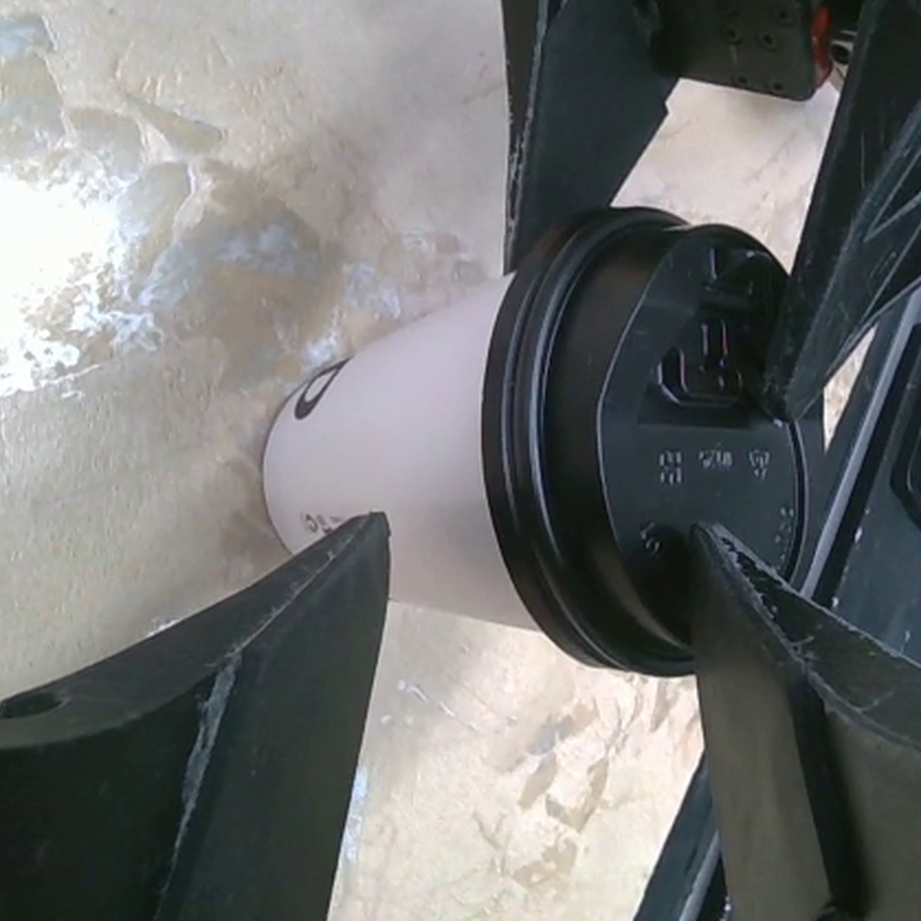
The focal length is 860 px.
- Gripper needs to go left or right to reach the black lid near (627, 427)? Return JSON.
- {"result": "right"}
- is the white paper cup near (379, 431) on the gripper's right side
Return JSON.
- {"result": false}
